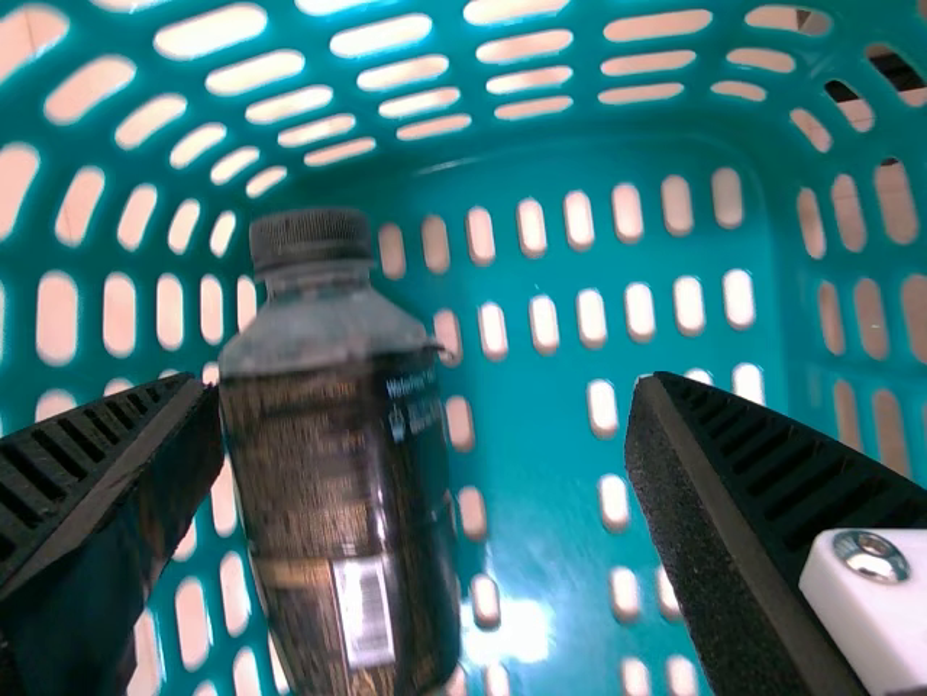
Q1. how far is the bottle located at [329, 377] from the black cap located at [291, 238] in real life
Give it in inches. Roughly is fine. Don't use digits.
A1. two inches

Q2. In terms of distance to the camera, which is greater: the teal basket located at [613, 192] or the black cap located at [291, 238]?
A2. the teal basket

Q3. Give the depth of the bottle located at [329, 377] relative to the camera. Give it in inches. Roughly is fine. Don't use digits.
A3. six inches

